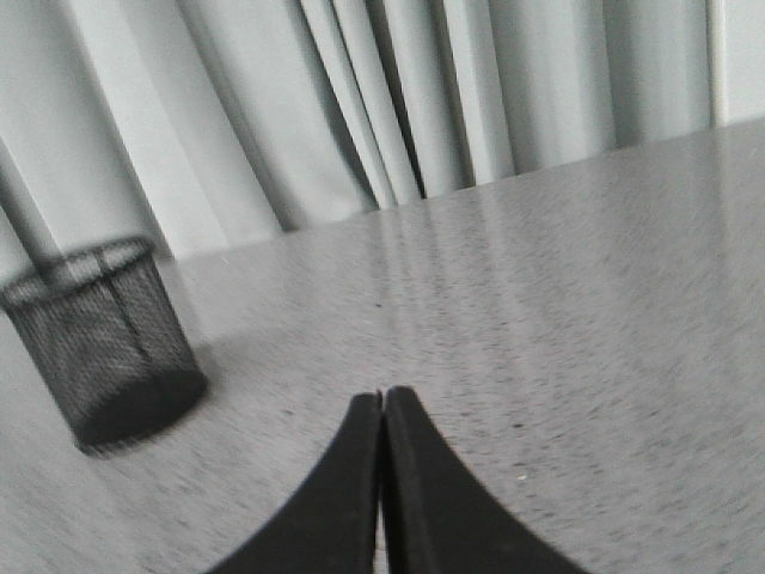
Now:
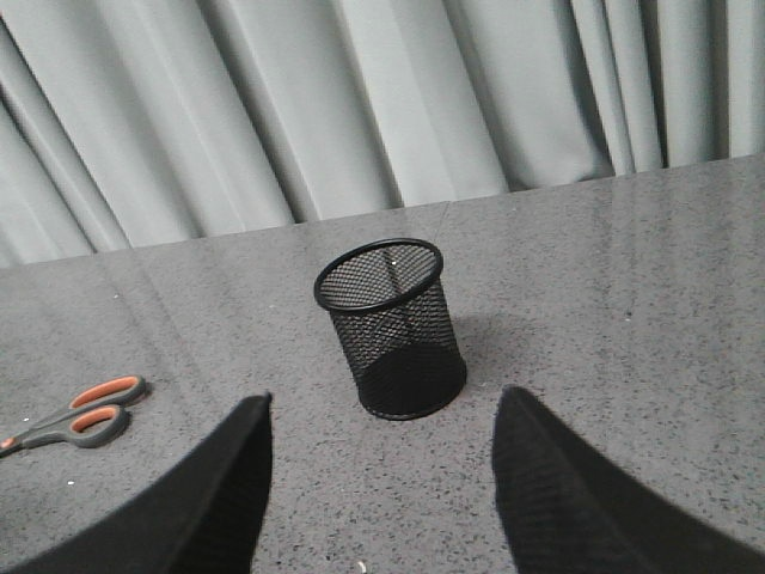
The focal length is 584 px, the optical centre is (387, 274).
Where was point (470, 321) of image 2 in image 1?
[221, 341]
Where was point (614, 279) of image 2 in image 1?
[369, 282]
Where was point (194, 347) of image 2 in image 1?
out of view
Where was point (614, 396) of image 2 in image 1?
[358, 374]
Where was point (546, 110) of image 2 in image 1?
[308, 150]
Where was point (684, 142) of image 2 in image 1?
[435, 176]
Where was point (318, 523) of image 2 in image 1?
out of view
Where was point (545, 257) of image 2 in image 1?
[308, 276]
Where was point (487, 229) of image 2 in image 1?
[254, 262]
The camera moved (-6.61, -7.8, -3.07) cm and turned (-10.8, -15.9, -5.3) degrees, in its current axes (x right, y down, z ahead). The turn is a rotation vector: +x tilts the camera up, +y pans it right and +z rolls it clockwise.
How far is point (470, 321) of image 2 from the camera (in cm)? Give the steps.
In image 1: (221, 341)
Lens distortion: small
Without the rotation = (221, 341) rotated by (10.8, 15.9, 5.3) degrees = (388, 222)
Disparity in y = 222 - 321 = -99 px
Pixels from centre = 222 - 274 = -52 px
Depth = (focal length * move down - pixels from centre * move ahead) / disparity = (584 * (-7.8) - (-52) * (-3.07)) / (-99) = (-4555.2 - 159.64) / (-99) = -4714.84 / (-99) = 47.6 cm
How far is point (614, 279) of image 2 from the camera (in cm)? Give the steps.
In image 1: (369, 282)
Lens distortion: small
Without the rotation = (369, 282) rotated by (10.8, 15.9, 5.3) degrees = (540, 175)
Disparity in y = 175 - 279 = -104 px
Pixels from centre = 175 - 274 = -99 px
Depth = (focal length * move down - pixels from centre * move ahead) / disparity = (584 * (-7.8) - (-99) * (-3.07)) / (-104) = (-4555.2 - 303.93) / (-104) = -4859.13 / (-104) = 46.7 cm
